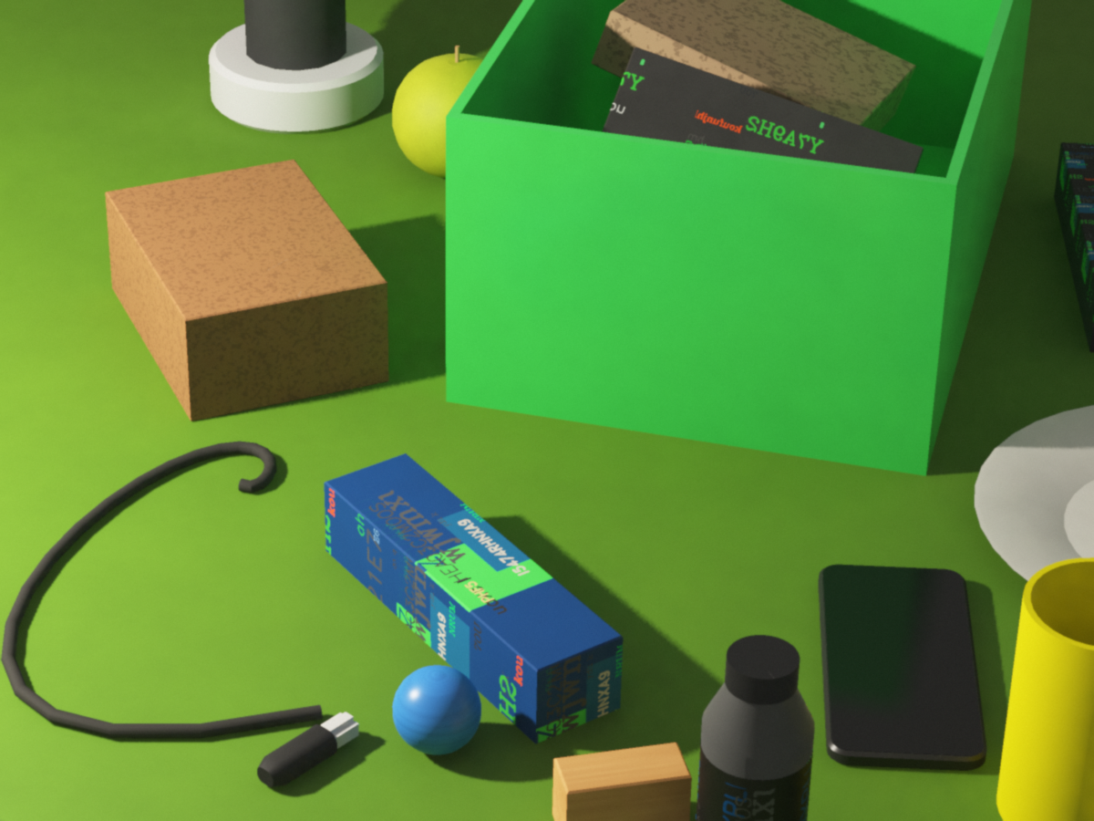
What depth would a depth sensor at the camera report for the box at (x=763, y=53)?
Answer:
1.61 m
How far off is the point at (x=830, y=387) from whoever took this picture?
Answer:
1.47 m
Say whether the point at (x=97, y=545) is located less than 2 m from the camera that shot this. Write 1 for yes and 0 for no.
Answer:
1
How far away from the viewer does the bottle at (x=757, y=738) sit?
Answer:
1.16 m
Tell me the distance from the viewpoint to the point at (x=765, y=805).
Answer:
1.17 m
